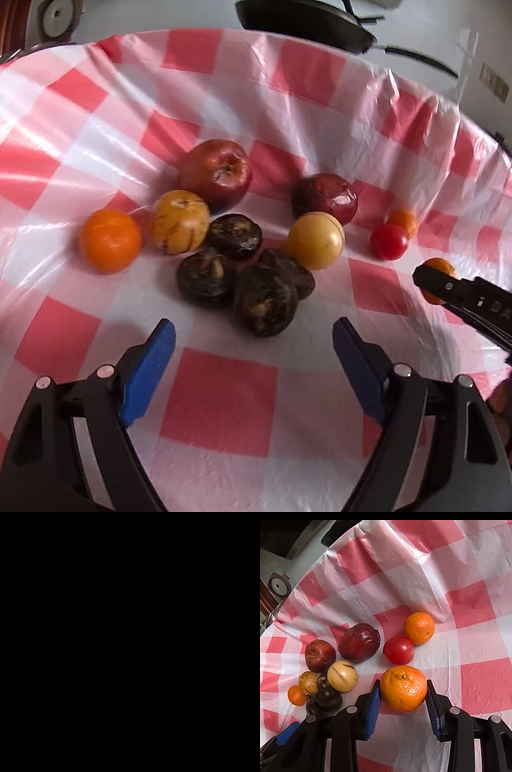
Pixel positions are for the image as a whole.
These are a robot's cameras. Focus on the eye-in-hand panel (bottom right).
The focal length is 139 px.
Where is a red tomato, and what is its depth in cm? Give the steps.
Pixel: (398, 649)
Edges: (390, 638), (408, 663)
Size in pixels = √((408 − 390)² + (663 − 638)²) = 31 px
True size ≈ 3.6 cm
Depth = focal length × true size / size in pixels = 139 × 3.6 / 31 = 16.1 cm
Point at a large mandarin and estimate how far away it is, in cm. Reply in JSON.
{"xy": [403, 688], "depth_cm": 9.5}
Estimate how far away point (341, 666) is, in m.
0.169
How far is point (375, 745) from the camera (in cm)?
11.8
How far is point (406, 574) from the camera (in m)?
0.138
